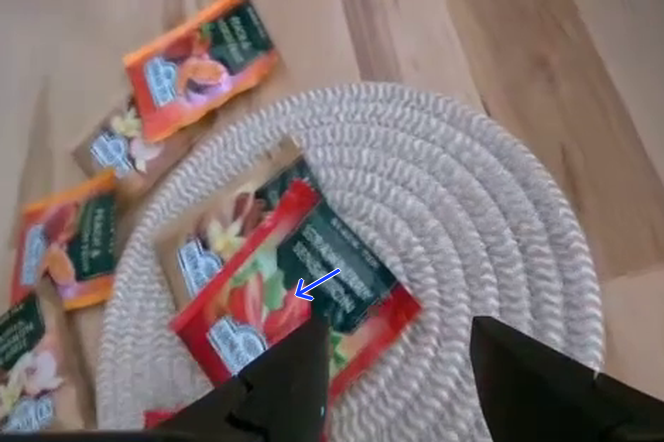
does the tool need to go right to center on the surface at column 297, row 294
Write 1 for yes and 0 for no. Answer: 0
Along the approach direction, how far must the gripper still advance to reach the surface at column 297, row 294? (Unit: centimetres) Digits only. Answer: 4.8
